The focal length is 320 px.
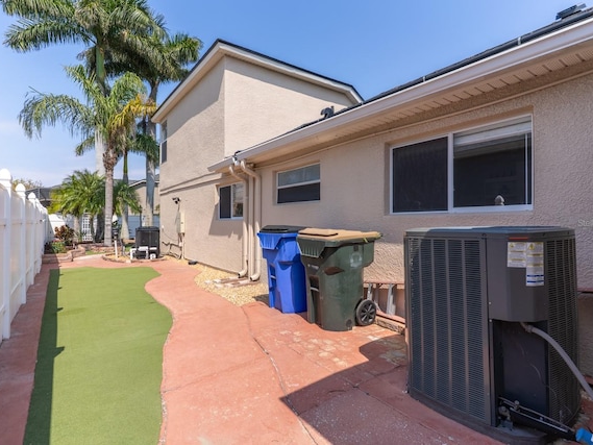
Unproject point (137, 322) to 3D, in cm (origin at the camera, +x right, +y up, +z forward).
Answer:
(-258, -162, 509)

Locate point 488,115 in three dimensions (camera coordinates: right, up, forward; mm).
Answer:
(2180, 1225, 3734)

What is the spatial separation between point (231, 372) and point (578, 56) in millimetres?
4443

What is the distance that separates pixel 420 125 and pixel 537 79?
1340 millimetres

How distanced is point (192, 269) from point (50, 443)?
27.4 ft

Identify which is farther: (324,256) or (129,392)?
(324,256)

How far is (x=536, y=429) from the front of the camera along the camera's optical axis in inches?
86.1

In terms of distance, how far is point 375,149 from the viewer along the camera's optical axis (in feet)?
16.5

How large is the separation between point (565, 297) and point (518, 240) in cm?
64

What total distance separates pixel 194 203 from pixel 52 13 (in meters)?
12.4

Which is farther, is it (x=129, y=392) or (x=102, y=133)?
(x=102, y=133)

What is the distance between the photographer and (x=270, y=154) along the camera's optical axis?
23.2 ft

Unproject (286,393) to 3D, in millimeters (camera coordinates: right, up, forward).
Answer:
(-99, -1560, 2924)

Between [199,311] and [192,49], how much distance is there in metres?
18.1

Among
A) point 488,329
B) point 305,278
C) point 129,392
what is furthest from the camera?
point 305,278

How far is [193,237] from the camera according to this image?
38.5 ft

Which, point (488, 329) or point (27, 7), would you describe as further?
point (27, 7)

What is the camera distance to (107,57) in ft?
57.1

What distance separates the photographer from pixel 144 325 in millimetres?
4938

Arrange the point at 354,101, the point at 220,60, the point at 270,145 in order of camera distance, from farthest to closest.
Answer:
1. the point at 354,101
2. the point at 220,60
3. the point at 270,145

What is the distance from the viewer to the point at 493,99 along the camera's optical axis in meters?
3.67

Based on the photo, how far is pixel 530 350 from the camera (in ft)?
7.31

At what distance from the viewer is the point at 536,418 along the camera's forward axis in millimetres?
2147
